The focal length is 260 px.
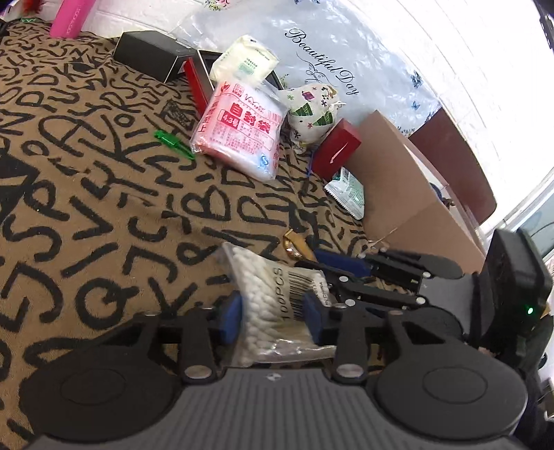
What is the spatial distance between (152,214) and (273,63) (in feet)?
0.780

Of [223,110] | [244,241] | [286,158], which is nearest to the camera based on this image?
[244,241]

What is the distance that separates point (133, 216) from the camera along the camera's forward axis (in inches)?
5.86

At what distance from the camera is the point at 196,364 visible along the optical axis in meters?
0.062

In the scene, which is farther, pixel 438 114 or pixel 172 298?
pixel 438 114

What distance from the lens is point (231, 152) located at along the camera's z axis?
0.743ft

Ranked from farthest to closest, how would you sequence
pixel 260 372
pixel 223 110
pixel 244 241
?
pixel 223 110, pixel 244 241, pixel 260 372

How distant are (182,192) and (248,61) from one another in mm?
182

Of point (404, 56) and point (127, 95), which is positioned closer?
point (127, 95)

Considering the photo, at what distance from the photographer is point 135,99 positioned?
0.218m

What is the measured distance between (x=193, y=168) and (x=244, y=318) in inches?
5.71

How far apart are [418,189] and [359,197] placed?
8.4 cm

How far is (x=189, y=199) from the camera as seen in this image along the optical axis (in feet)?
0.632

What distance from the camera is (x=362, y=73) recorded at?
0.375 m

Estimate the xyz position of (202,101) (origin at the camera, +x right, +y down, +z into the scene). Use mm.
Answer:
(-83, -156, 267)

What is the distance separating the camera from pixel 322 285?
16.8cm

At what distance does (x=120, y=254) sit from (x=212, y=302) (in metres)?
0.064

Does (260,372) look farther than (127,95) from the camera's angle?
No

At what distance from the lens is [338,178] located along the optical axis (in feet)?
1.089

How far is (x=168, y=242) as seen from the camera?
0.158 meters

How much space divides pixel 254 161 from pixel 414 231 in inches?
8.51

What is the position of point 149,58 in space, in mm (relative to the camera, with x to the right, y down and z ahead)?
(-161, -229, 249)

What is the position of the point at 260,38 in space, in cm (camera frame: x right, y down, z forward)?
(-2.0, -32.0, 33.4)
